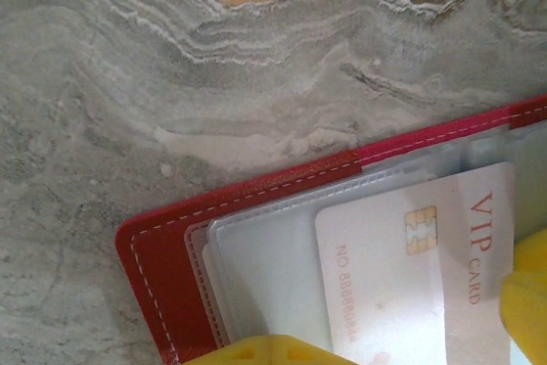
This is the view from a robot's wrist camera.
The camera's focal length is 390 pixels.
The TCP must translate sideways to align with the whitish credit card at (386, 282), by 2.9cm right.
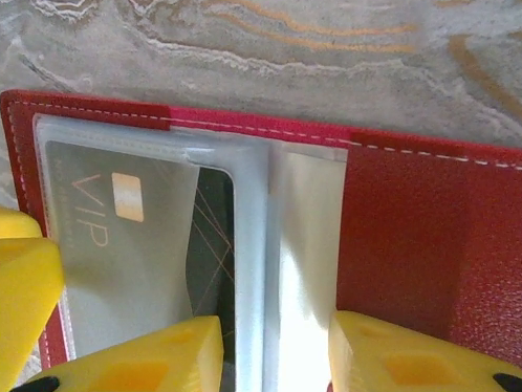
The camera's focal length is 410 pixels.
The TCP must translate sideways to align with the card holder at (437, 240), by 3.0cm right.
